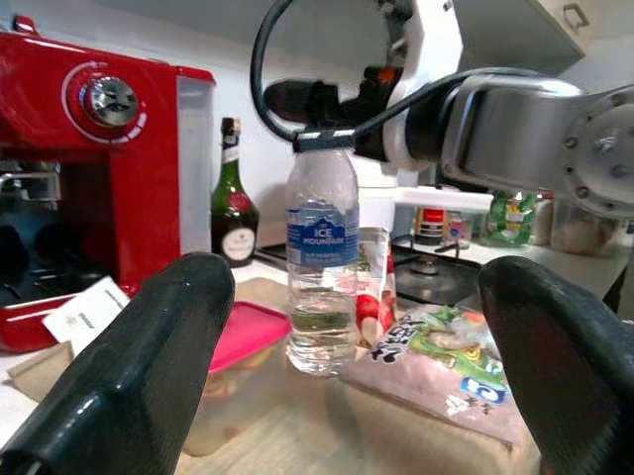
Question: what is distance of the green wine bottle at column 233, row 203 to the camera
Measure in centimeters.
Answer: around 62.2 cm

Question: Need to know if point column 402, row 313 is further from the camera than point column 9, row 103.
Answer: yes

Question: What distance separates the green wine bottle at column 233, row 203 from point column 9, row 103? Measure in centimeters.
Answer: around 32.4 cm

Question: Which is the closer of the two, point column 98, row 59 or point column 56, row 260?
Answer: point column 98, row 59

